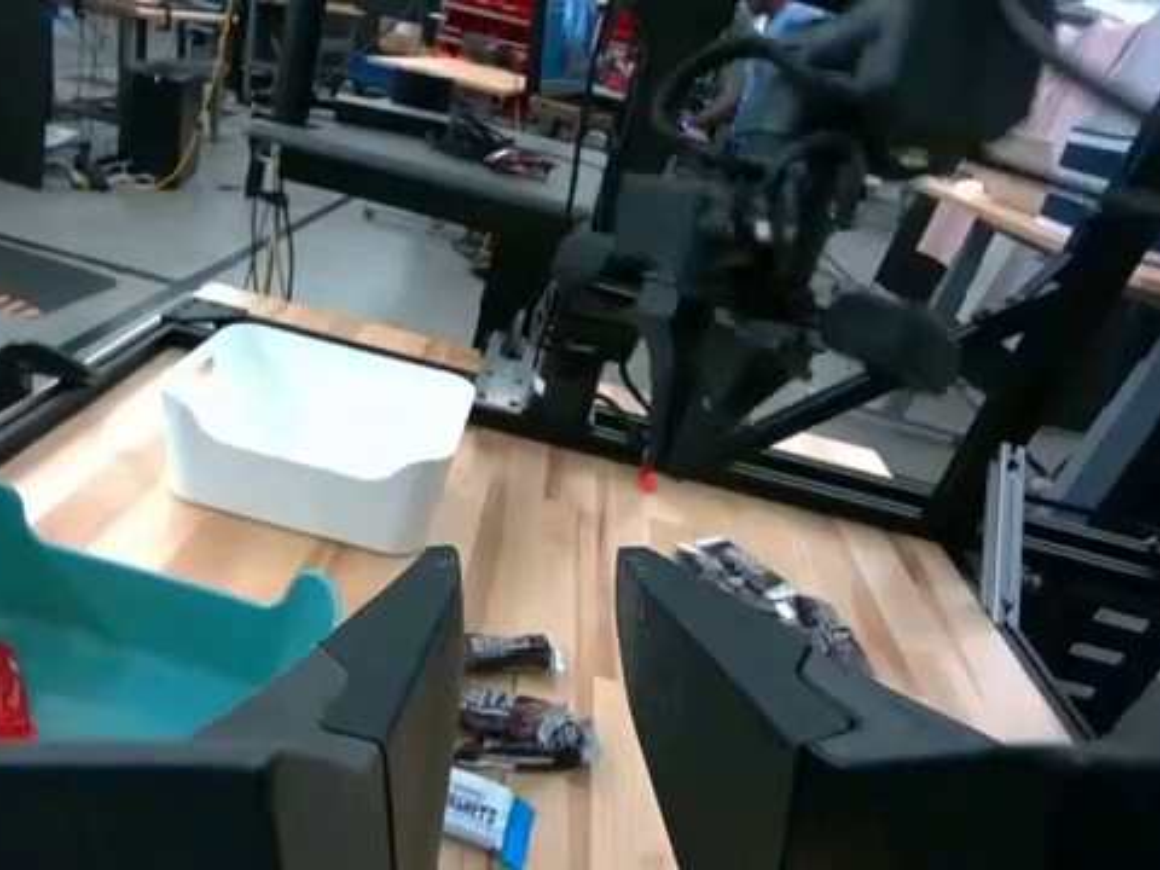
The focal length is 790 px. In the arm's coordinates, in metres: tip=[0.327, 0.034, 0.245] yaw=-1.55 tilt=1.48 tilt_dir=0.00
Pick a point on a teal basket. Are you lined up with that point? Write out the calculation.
Teal basket: pixel (143, 651)
Going straight down, the gripper lands: below the image
Error right in the image ≈ -0.128 m
Error up in the image ≈ 0.219 m
Image right, in the arm's axes = (cos(yaw), sin(yaw)) = (cos(-1.55), sin(-1.55)) = (0.021, -1.000)
Image up, in the arm's axes = (-sin(yaw), cos(yaw)) = (1.000, 0.021)
Move = error right * image right + error up * image up = -0.128 * (0.021, -1.000) + 0.219 * (1.000, 0.021) = (0.216, 0.133) m
Target = tip + move = (0.327, 0.034) + (0.216, 0.133) = (0.543, 0.167) m
Distance to move = sqrt(0.216^2 + 0.133^2) = 0.254 m
Lined up (within 0.02 m)? 0.254 >= 0.02, so no
